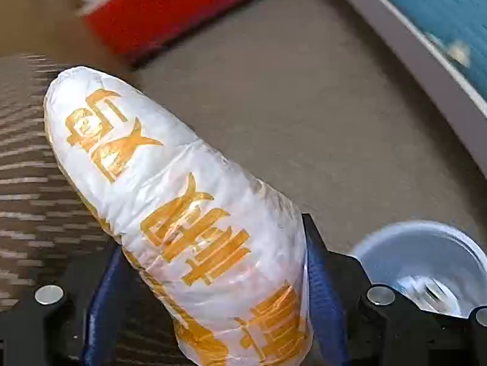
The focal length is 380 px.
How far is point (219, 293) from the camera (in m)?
0.089
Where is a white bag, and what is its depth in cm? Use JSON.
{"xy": [215, 242], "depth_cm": 9.0}
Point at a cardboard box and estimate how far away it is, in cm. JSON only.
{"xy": [7, 3], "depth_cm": 92.1}
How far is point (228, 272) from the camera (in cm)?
8.9
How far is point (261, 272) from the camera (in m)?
0.090
